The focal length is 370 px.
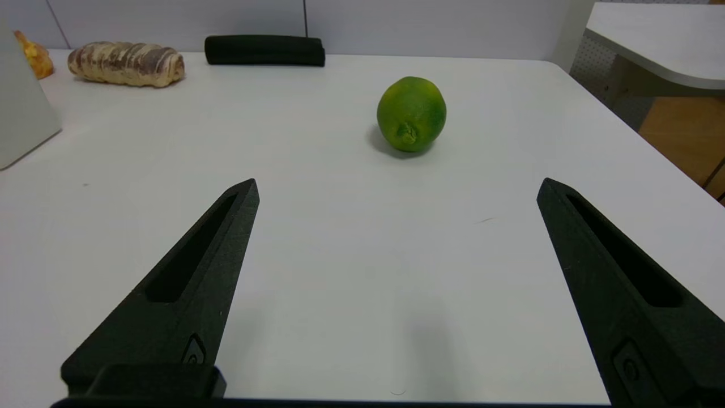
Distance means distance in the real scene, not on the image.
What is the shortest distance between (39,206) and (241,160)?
0.161 metres

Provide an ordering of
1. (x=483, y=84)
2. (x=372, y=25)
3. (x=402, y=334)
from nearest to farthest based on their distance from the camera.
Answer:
(x=402, y=334), (x=483, y=84), (x=372, y=25)

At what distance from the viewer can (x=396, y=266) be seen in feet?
0.809

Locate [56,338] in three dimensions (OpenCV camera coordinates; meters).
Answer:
(-0.172, 0.073, 0.203)

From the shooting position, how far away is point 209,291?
3.26 inches

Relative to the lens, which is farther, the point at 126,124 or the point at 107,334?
the point at 126,124

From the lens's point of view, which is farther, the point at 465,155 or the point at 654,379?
the point at 465,155

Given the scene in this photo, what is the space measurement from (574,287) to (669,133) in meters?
2.493

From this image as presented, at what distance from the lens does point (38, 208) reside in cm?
29.2

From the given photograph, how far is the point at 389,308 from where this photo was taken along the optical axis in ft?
0.722

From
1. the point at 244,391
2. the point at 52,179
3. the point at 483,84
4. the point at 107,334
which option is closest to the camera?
the point at 107,334

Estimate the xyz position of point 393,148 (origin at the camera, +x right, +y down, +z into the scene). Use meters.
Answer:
(0.029, -0.058, 0.370)

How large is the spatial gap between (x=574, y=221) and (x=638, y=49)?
2.524 feet

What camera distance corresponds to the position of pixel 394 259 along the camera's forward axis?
251 mm

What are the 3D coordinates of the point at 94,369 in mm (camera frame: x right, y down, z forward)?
(-44, 26, 59)

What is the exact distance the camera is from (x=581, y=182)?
0.327 m

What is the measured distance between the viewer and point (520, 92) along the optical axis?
0.495m

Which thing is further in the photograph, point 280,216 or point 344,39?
point 344,39

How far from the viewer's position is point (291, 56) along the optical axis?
554 millimetres

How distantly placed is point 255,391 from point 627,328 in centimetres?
16.6

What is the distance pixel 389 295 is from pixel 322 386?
0.067 meters

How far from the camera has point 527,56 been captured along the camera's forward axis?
0.601 metres

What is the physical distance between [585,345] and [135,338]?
219mm
